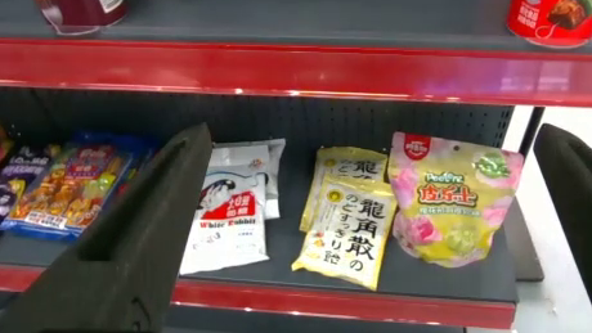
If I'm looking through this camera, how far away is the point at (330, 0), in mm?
Approximately 375 millimetres.
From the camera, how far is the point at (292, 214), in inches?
Approximately 28.8 inches.
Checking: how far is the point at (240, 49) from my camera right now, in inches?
Approximately 13.2 inches.
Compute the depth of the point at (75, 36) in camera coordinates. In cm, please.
Approximately 36.3 centimetres.
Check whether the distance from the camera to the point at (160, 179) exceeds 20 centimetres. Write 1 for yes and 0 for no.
0
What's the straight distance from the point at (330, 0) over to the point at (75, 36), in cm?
Approximately 21.5 centimetres.
